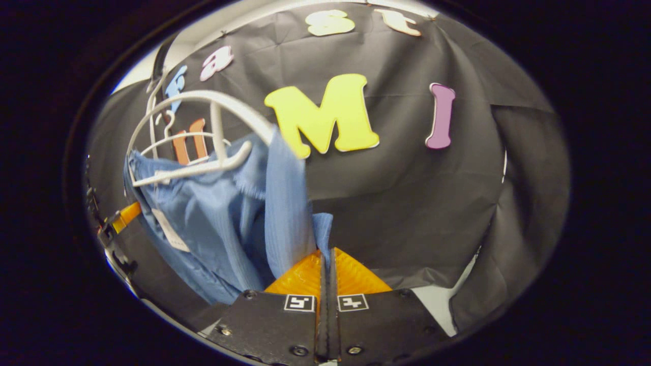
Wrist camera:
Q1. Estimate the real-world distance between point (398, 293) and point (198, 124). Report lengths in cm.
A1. 87.7

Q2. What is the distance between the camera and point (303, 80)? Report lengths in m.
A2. 0.451

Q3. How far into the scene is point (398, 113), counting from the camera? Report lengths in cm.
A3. 45.6

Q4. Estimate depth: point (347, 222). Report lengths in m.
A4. 0.625

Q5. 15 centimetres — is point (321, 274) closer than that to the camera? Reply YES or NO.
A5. YES.

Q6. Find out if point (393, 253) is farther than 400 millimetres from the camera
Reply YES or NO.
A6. YES.

